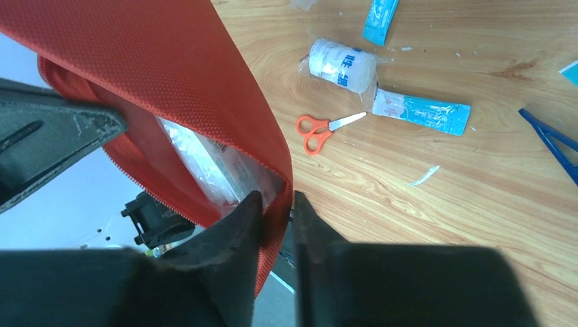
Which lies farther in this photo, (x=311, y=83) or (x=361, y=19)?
(x=311, y=83)

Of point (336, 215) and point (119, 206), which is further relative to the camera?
point (119, 206)

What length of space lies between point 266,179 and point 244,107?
0.04 meters

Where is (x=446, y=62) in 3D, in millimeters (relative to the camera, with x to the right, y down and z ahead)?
(117, -73, 211)

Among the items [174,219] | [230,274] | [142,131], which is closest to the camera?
[230,274]

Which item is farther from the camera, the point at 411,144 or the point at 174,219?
the point at 174,219

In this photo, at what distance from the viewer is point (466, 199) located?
0.23m

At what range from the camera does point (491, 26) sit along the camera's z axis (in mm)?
187

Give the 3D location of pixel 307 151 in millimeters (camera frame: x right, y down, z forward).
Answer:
(25, -12, 337)

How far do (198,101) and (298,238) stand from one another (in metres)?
0.07

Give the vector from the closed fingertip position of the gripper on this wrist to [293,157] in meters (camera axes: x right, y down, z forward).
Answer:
(0.015, -0.024, 0.215)

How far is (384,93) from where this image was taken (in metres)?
0.25

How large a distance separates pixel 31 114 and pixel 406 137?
25.1cm

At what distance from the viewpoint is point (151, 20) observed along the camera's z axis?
0.379 feet

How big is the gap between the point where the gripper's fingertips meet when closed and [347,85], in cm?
13.8

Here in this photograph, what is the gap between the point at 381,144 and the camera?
0.887ft

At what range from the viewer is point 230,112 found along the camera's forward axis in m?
0.13

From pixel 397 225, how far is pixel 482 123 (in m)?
0.12

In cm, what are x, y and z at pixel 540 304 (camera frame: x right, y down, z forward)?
(18.9, 10.6, 21.5)

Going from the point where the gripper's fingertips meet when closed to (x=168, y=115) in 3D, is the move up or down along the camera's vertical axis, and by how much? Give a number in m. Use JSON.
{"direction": "up", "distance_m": 0.035}

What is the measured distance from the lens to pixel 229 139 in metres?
0.12

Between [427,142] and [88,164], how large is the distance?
694 mm

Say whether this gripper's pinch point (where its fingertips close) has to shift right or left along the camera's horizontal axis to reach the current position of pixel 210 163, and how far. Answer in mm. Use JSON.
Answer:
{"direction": "left", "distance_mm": 32}

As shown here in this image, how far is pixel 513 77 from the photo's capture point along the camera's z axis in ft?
0.61

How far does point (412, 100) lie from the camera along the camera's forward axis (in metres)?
0.23

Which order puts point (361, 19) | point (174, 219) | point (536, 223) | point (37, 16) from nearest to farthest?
point (37, 16) < point (536, 223) < point (361, 19) < point (174, 219)

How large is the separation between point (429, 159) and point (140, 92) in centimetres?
22.1
